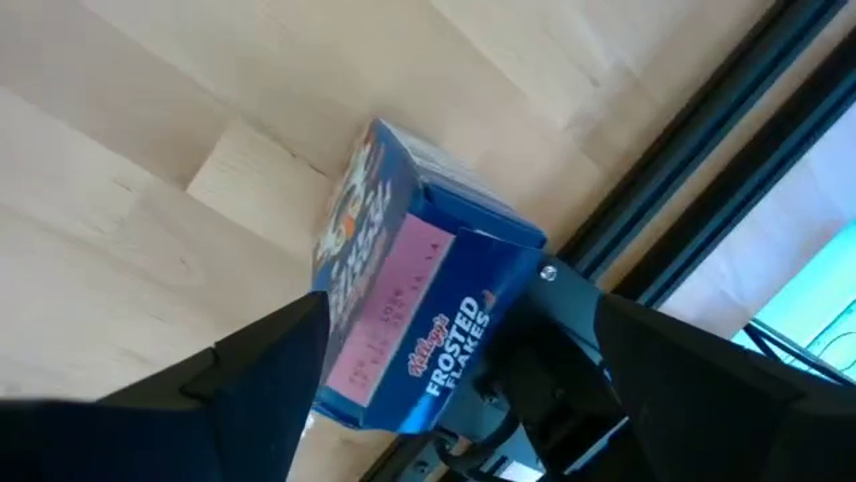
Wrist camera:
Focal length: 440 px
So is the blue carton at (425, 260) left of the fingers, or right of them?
That's left.
